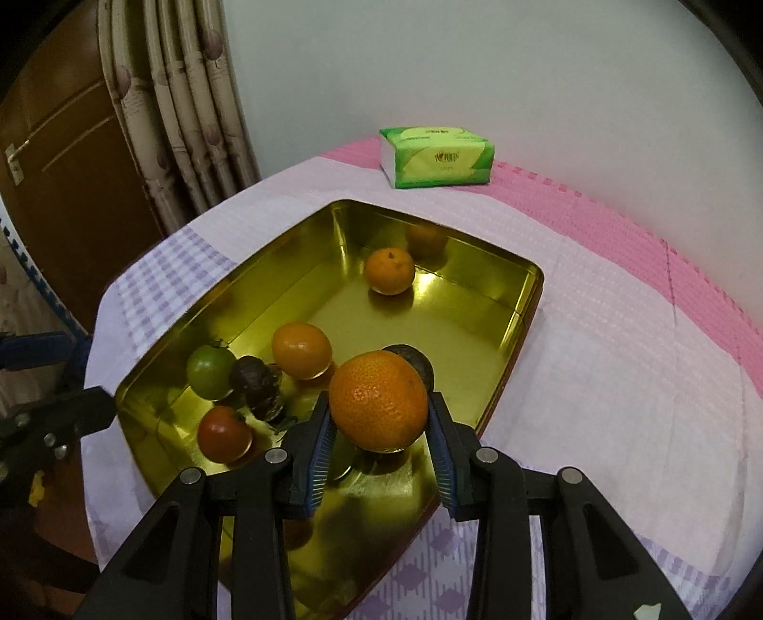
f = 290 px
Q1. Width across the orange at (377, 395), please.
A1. 3.4 centimeters

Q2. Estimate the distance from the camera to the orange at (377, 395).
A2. 9.6 centimeters

